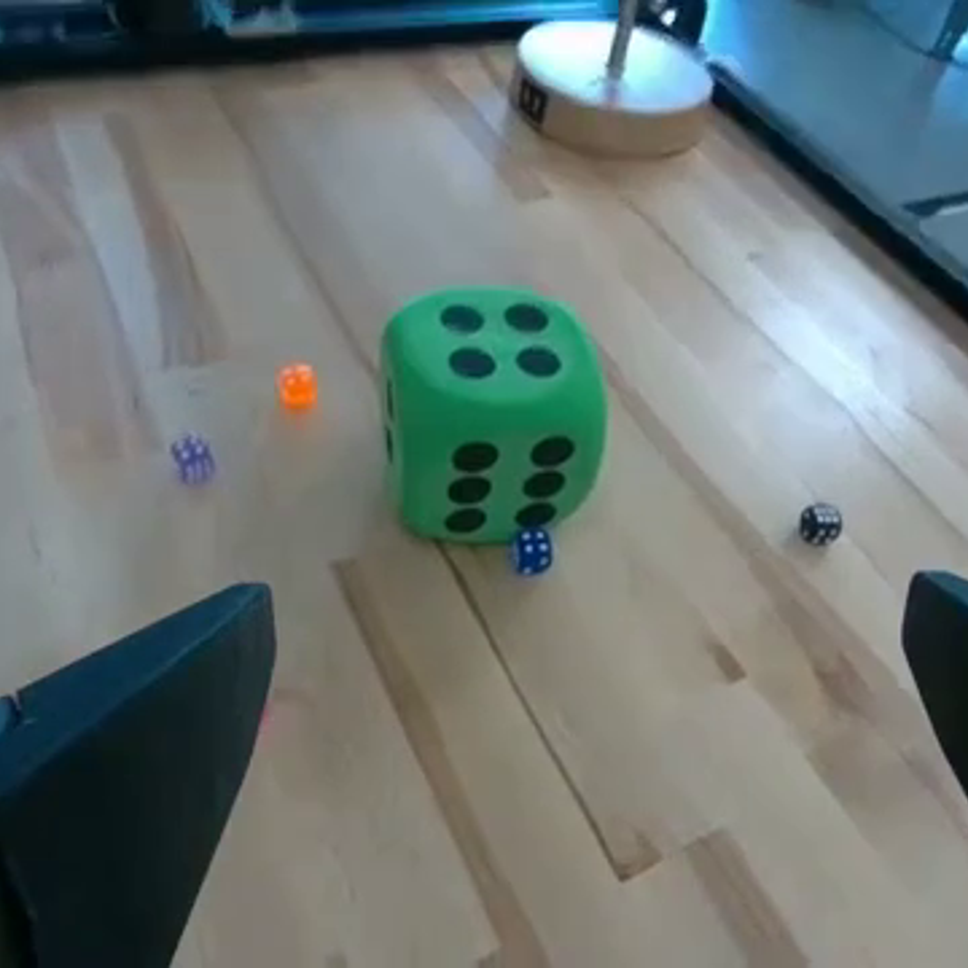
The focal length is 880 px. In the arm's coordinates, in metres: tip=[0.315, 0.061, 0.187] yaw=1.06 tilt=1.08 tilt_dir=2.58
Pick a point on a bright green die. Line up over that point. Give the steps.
Bright green die: at (493, 377)
Spot straight below the gripper: below the image
Gap right in the image ≈ -0.013 m
Gap up in the image ≈ 0.179 m
Image right, in the arm's axes = (cos(yaw), sin(yaw)) = (cos(1.06), sin(1.06)) = (0.489, 0.872)
Image up, in the arm's axes = (-sin(yaw), cos(yaw)) = (-0.872, 0.489)
Move = gap right × image right + gap up × image up = -0.013 × (0.489, 0.872) + 0.179 × (-0.872, 0.489) = (-0.162, 0.076) m
New position = tip + move = (0.315, 0.061) + (-0.162, 0.076) = (0.153, 0.137) m
Length of the move = √((-0.162)² + 0.076²) = 0.179 m
Lined up before the move (within 0.02 m)? 0.179 ≥ 0.02, so no
